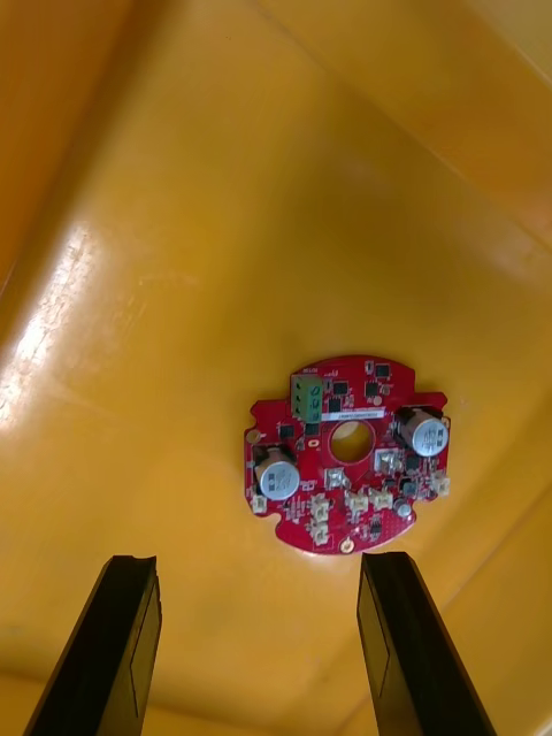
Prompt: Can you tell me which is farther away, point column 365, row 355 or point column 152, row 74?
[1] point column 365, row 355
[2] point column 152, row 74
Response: [1] point column 365, row 355

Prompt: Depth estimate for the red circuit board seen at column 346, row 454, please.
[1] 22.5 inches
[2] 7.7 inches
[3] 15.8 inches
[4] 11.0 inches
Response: [2] 7.7 inches

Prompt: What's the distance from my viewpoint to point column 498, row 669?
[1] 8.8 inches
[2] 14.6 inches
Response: [1] 8.8 inches

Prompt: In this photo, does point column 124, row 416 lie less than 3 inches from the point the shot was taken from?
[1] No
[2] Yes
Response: [1] No

